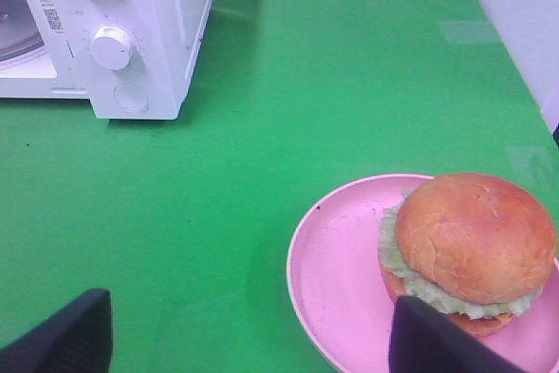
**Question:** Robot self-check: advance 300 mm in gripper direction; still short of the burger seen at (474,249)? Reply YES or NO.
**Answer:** NO

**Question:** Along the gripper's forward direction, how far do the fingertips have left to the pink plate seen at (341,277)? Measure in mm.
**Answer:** Approximately 246 mm

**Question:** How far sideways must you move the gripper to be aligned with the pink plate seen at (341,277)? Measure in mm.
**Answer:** Right 77 mm

